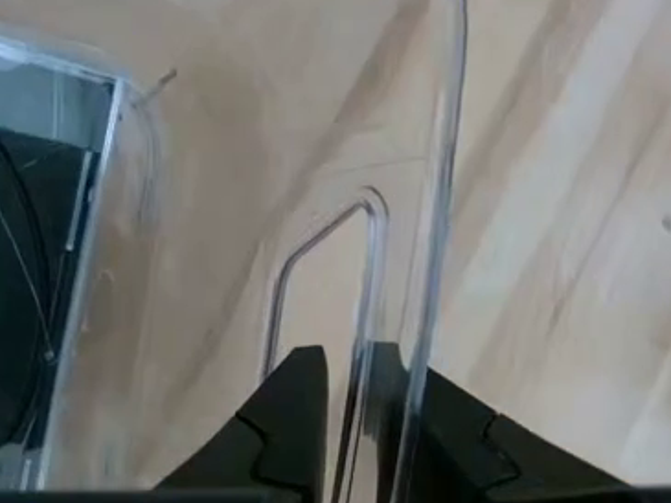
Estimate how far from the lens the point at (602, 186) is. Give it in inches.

About 10.2in.

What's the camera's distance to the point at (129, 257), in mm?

About 169mm.

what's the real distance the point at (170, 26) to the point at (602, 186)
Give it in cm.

About 18.6cm.

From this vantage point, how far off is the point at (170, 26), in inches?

About 6.7in.

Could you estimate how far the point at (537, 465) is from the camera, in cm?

About 6.4cm.

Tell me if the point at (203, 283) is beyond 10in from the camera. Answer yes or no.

No.

